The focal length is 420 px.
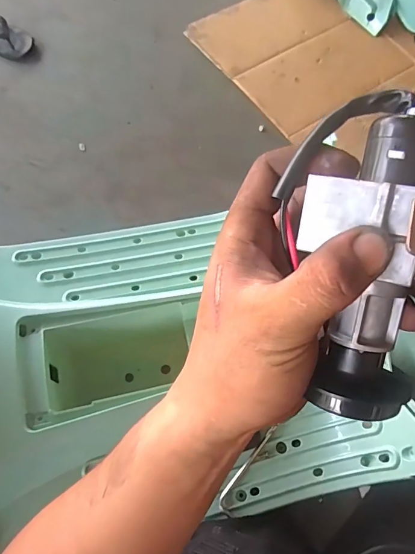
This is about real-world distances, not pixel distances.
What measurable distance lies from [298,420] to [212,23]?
1.22m

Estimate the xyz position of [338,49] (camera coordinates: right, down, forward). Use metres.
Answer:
(0.371, -0.630, 1.201)

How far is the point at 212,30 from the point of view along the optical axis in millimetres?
1276

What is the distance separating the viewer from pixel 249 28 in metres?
1.27

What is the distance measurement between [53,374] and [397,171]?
43.8 centimetres

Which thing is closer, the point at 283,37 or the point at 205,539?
the point at 205,539

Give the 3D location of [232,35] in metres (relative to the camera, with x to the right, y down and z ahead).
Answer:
(0.078, -0.688, 1.266)

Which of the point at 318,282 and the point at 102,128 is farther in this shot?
the point at 102,128

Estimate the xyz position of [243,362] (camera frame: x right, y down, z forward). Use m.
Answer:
(0.015, 0.035, 0.164)

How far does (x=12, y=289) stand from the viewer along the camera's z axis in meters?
0.57

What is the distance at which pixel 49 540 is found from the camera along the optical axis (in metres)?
0.24

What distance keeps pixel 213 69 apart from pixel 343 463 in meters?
1.10

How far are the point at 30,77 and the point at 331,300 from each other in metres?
1.31

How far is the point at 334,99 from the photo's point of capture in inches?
43.92

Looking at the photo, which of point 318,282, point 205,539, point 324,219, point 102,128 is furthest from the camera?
point 102,128

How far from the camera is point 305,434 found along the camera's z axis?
1.549 ft

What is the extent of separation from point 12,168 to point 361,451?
3.363 feet

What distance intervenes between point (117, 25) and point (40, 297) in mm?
1042

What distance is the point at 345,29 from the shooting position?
1.22 m

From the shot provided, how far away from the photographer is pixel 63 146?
1.13 metres

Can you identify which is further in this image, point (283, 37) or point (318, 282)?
point (283, 37)

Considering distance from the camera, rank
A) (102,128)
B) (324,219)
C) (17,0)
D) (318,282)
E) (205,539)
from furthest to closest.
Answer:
(17,0) → (102,128) → (205,539) → (324,219) → (318,282)

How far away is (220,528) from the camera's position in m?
0.43
